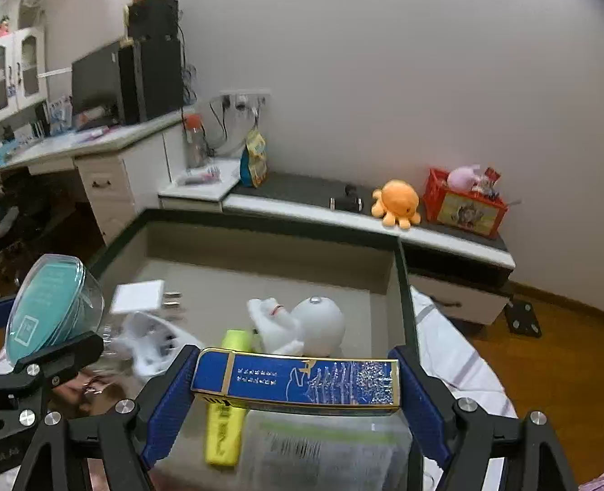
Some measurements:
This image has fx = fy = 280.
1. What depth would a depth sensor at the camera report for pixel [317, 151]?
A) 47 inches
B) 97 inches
A)
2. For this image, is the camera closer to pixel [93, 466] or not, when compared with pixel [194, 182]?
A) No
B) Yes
B)
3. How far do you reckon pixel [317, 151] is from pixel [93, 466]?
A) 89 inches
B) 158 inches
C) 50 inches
C)
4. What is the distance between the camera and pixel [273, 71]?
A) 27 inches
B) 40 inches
B)
